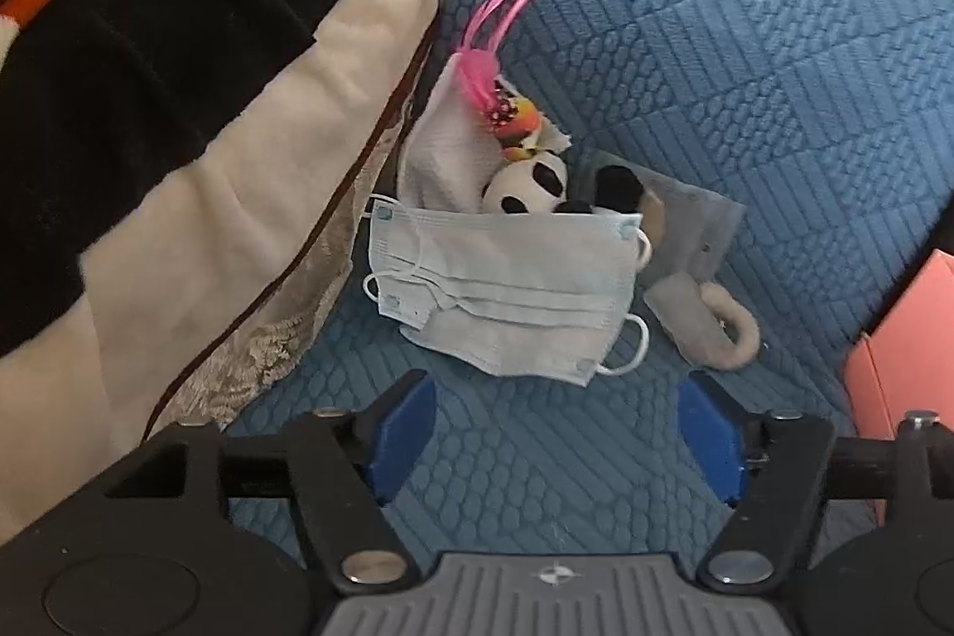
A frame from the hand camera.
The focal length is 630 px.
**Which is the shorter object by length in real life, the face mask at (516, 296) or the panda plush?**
The panda plush

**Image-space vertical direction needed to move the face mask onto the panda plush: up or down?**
Up

